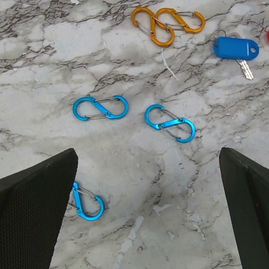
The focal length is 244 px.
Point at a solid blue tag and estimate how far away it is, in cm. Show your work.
Location: (236, 48)
Edges: (213, 46), (259, 50)
Size in pixels = √((259 − 213)² + (50 − 46)²) = 46 px
Real size ≈ 4.9 cm
Distance = focal length × real size ÷ size in pixels = 244 × 4.9 ÷ 46 = 26.0 cm
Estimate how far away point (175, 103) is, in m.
0.238
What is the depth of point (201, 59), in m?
0.246
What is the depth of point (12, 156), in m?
0.222
